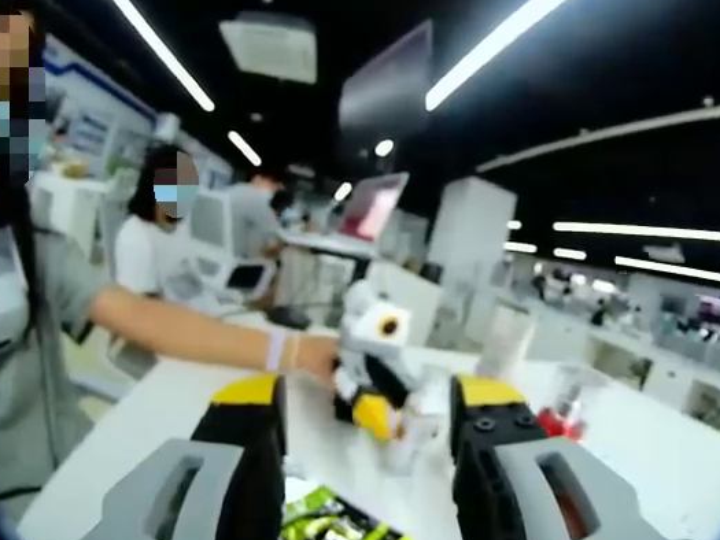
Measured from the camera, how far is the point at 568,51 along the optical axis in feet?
4.573

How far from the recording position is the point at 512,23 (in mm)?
1155

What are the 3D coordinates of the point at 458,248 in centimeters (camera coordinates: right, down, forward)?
(156.2, -32.7, 443.6)

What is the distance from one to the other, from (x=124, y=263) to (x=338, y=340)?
76.1 centimetres

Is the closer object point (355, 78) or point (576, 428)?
point (576, 428)

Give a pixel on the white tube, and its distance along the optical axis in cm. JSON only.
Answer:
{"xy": [505, 341], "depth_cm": 23.8}

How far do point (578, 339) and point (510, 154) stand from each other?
274.1 centimetres

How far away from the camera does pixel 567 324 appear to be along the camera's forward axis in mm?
2237

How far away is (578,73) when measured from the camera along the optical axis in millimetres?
1563

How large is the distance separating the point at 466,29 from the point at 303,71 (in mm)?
1705

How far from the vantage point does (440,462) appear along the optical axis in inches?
10.61

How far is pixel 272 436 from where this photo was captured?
0.072 meters

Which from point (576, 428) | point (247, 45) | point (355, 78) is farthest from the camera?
point (247, 45)

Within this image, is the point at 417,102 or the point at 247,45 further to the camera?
the point at 247,45

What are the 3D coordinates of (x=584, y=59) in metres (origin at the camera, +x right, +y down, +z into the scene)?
(1.852, -1.707, 1.367)

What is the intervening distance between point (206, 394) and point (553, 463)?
0.336 meters

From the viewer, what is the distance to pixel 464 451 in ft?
0.219

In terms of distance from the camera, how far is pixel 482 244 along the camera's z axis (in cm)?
446.8
